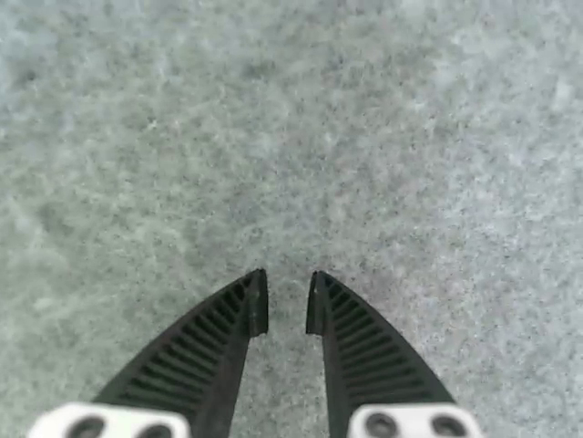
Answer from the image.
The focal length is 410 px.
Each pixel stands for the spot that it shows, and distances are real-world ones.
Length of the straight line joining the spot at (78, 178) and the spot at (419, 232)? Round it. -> 11 centimeters.
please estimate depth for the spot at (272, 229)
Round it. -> 13 centimeters.
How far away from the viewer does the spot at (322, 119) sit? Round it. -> 13 centimeters.
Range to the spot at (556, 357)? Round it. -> 14 centimeters.
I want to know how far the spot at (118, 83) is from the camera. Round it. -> 12 centimeters.
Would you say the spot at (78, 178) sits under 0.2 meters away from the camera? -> Yes.
